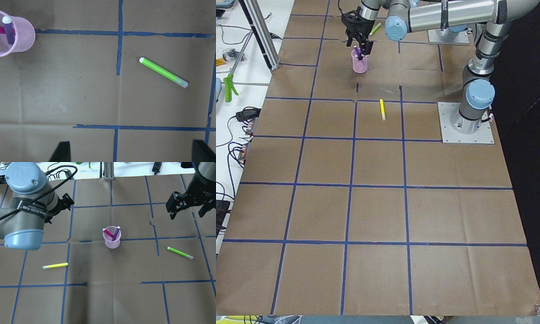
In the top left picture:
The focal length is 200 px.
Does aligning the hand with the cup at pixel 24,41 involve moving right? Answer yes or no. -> No
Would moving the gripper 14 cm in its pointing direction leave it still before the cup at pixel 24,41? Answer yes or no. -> Yes
